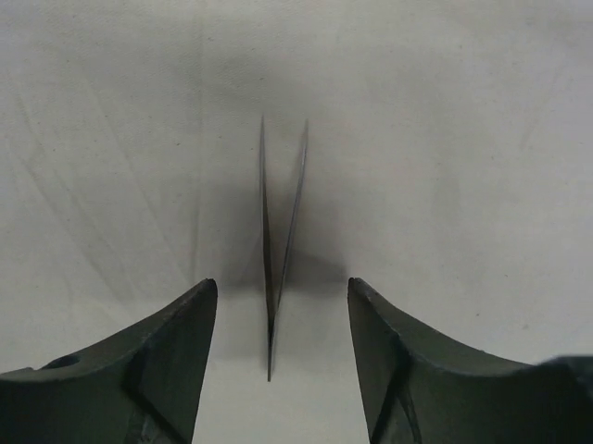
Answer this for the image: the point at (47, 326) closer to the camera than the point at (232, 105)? Nope
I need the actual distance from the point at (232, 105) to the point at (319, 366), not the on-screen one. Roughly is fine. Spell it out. Five inches
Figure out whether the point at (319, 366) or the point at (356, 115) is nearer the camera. The point at (356, 115)
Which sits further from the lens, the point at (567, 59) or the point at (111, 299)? The point at (111, 299)
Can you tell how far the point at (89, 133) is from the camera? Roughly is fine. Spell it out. Five inches
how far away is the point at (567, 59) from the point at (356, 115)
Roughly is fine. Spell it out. Three inches
